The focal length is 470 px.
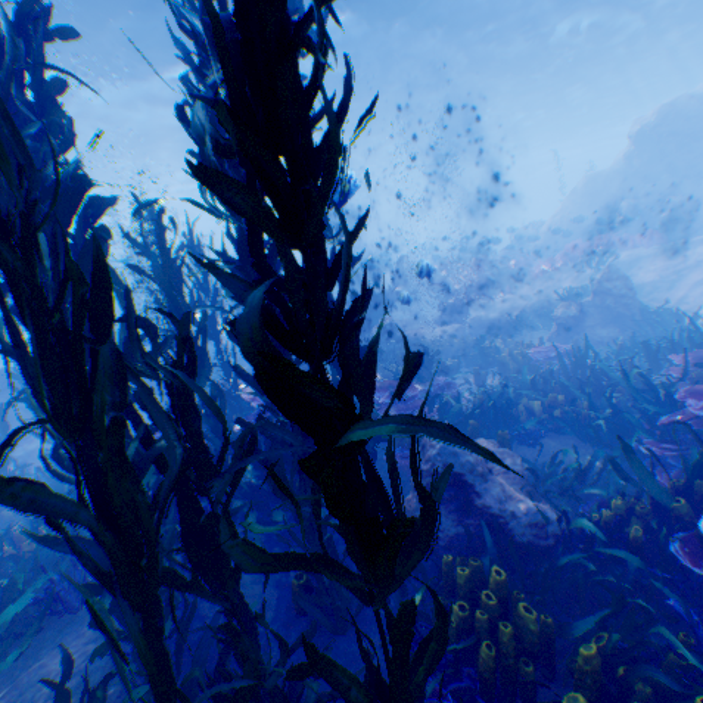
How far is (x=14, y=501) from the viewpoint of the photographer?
1.94m

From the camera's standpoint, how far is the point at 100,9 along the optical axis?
613 inches

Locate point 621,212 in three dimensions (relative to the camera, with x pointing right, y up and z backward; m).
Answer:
(14.19, 7.24, -24.25)

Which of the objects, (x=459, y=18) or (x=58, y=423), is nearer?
(x=58, y=423)

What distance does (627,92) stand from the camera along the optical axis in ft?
119

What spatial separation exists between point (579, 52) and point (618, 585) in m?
30.6

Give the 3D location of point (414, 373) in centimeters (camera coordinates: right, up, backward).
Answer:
(33, -12, -241)

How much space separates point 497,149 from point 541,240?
27.3m

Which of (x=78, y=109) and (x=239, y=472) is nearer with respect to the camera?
(x=239, y=472)

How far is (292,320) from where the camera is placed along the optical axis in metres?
2.22

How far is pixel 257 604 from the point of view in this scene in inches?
182

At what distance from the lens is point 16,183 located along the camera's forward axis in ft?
6.00

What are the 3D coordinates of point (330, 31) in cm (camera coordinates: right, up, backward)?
(-77, 1281, -1932)

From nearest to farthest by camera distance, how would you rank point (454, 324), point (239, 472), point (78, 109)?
point (239, 472)
point (454, 324)
point (78, 109)

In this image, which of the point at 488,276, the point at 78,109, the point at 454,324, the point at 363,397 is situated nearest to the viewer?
the point at 363,397

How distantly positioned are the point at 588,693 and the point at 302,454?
2786 millimetres

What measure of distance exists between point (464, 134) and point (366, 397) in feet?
147

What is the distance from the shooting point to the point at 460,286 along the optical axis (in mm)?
31128

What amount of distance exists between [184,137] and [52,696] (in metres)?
31.0

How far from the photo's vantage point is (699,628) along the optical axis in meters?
3.53

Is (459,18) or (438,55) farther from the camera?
(438,55)

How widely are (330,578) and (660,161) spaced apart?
1174 inches

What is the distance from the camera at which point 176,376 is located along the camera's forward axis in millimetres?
2628
